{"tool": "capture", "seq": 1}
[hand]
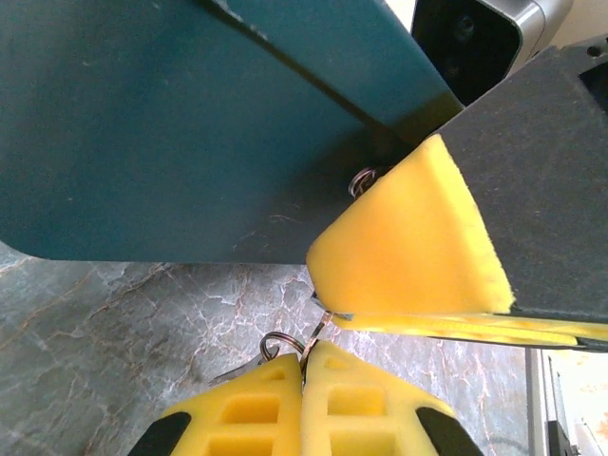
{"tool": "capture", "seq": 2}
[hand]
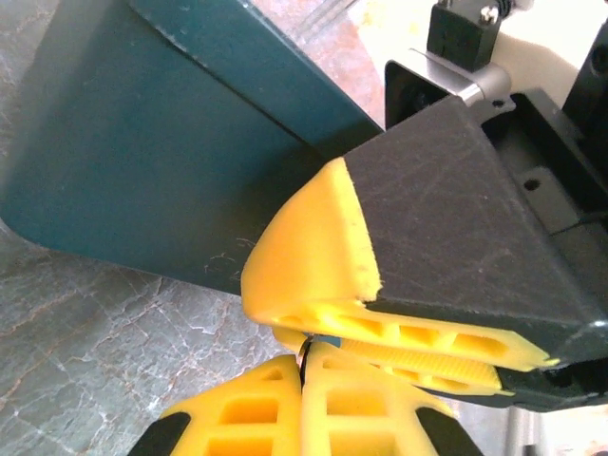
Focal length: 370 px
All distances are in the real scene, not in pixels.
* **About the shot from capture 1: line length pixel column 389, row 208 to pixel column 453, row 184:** 0.013 m
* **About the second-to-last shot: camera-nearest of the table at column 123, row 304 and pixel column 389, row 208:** pixel column 389, row 208
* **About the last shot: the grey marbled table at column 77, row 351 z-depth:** 0.129 m
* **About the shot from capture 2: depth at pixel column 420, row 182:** 0.077 m
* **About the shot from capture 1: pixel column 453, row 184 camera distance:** 0.069 m
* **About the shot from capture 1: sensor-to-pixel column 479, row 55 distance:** 0.128 m
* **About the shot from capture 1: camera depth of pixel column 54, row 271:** 0.099 m
